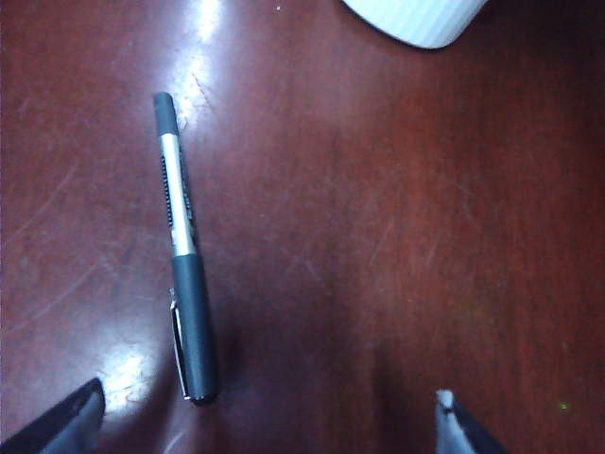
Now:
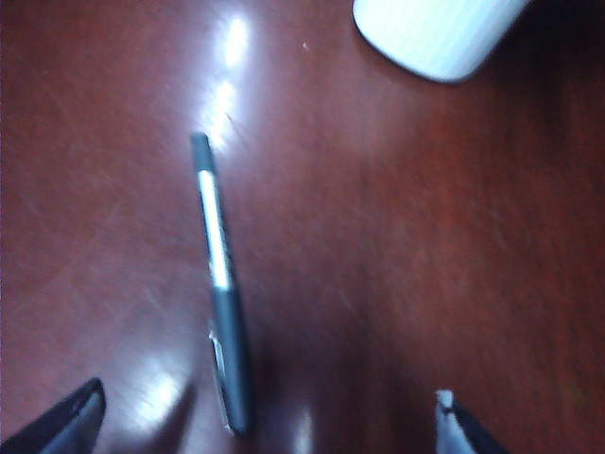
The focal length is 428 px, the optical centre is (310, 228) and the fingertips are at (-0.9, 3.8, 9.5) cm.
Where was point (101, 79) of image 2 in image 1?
[57, 33]
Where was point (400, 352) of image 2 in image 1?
[366, 322]
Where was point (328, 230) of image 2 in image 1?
[297, 200]
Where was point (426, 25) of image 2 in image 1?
out of view
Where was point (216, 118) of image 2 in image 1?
[181, 79]
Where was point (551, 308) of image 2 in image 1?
[515, 283]
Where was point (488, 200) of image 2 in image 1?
[458, 175]
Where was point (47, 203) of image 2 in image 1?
out of view
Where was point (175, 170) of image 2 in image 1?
[136, 132]
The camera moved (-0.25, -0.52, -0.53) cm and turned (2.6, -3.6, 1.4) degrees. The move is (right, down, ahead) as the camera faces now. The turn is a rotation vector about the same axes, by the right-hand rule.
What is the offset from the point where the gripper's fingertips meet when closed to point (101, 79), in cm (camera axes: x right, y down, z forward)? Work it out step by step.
Match in image 1: (57, 33)
Lens distortion: small, but the parallax is too slight for a reliable depth
Depth by eye ≈ 22.5 cm
Right of the camera ≈ -10.9 cm
Down from the camera ≈ -7.7 cm
From the fingertips = (right, down, depth) − fingertips = (-10.9, -7.7, 22.5) − (-0.9, 3.8, 9.5) = (-10.0, -11.5, 13.0) cm
Between the fingers? no
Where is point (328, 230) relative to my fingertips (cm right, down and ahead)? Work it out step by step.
Match in image 1: (297, 200)
Lens distortion: small
Corrected for the turn = (297, 200) rotated by (-2.6, 3.6, -1.4) degrees = (323, 219)
Disparity in y = 219 − 230 = -11 px
Pixels from centre = 219 − 228 = -9 px
Depth = (focal length × move down − pixels from centre × move ahead) ÷ disparity = (428 × (-0.52) − (-9) × (-0.53)) ÷ (-11) = (-222.56 − 4.77) ÷ (-11) = -227.33 ÷ (-11) = 20.7 cm
Right of the camera = (x − centre x) × depth ÷ focal length = (328 − 310) × 20.7 ÷ 428 = 0.9 cm
Down from the camera = (y − centre y) × depth ÷ focal length = (230 − 228) × 20.7 ÷ 428 = 0.1 cm
From the fingertips = (right, down, depth) − fingertips = (0.9, 0.1, 20.7) − (-0.9, 3.8, 9.5) = (1.8, -3.7, 11.2) cm
Between the fingers? no
